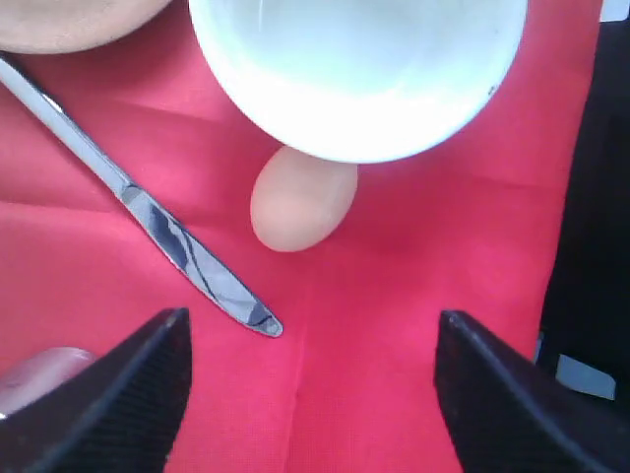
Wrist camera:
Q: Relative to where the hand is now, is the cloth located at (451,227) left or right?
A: Right.
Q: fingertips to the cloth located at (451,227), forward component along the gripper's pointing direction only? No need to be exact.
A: 0.13 m.
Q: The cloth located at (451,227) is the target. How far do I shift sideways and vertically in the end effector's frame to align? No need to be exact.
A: 0.07 m right / 0.02 m down.
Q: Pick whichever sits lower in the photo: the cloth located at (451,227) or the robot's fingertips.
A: The robot's fingertips.
